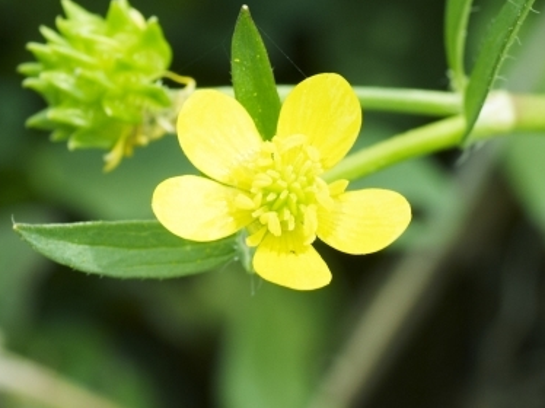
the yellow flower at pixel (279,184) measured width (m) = 0.013
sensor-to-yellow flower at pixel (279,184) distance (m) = 0.104
